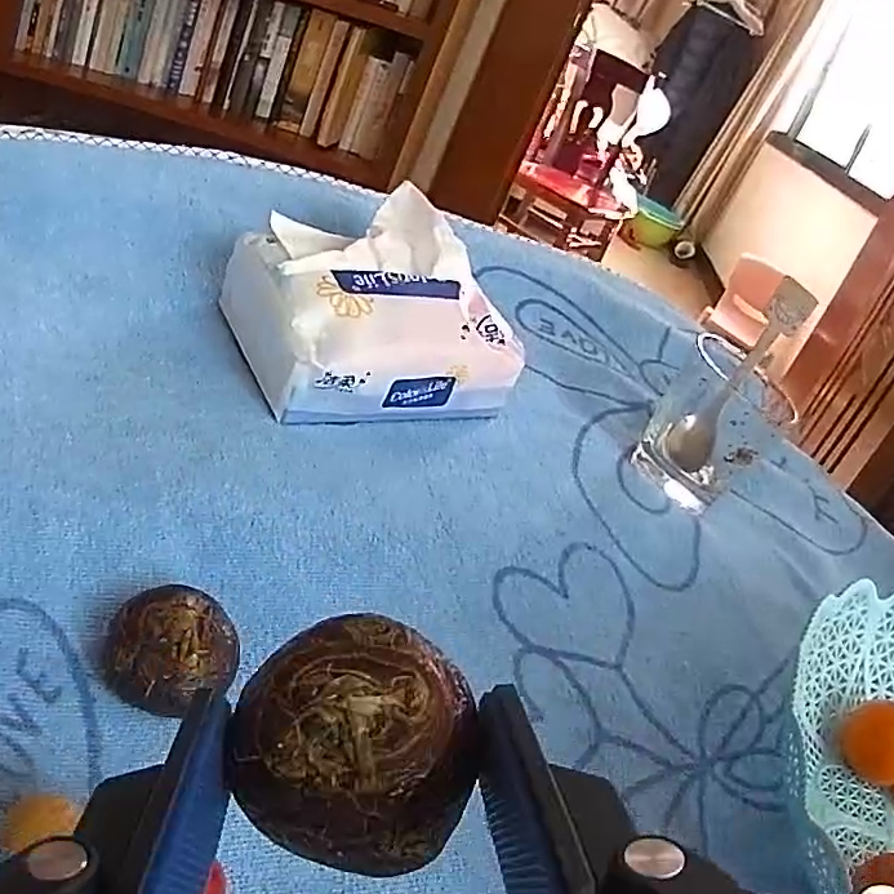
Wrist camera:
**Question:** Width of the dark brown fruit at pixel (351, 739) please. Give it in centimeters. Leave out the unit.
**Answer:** 3.8

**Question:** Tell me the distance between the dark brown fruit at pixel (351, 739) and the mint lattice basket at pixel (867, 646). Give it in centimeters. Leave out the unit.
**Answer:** 32.3

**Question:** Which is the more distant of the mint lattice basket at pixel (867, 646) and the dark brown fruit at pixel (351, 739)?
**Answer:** mint lattice basket

